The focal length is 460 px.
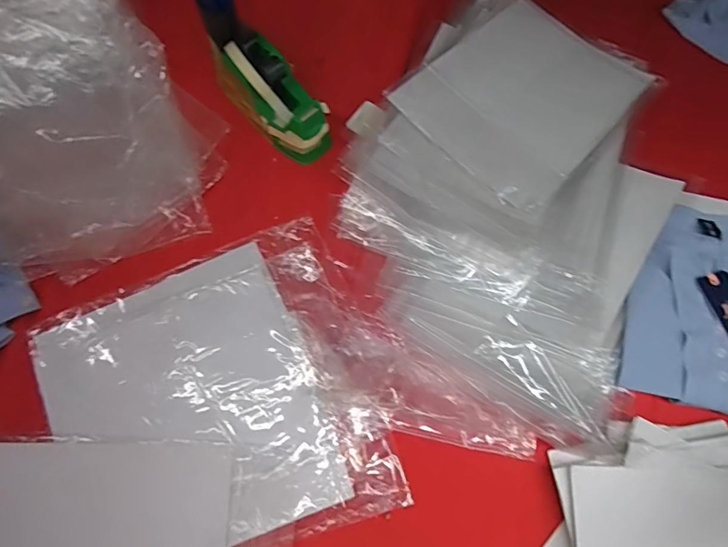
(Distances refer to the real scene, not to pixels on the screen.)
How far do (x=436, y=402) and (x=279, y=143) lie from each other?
359 millimetres

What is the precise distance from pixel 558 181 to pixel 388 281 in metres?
0.225

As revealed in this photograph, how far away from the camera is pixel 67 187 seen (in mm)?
539

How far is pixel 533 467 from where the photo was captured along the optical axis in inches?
19.04

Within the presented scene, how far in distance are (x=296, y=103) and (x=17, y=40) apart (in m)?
0.356

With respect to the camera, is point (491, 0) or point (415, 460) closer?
point (415, 460)

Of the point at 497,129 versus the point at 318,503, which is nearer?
the point at 318,503

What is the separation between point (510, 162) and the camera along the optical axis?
1.752ft

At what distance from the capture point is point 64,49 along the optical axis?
1.944 feet

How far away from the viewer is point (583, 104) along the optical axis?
1.876 ft

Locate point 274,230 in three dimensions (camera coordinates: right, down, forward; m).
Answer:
(-0.107, -0.051, 0.548)

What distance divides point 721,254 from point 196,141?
2.174 feet

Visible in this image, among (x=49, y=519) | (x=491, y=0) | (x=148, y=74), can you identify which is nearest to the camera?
(x=49, y=519)

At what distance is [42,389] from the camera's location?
1.586 ft

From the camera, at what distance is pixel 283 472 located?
46.4 centimetres

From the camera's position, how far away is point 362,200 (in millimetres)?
530

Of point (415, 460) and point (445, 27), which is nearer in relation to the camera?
point (415, 460)

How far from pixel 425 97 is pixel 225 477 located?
0.479 metres

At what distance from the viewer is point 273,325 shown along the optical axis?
51.3 centimetres

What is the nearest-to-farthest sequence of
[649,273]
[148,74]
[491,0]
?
[649,273]
[148,74]
[491,0]

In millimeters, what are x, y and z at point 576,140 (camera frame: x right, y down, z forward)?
(255, -160, 551)

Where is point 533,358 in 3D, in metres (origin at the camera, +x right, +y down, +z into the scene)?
(0.162, 0.081, 0.439)

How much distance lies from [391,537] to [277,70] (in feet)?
1.701
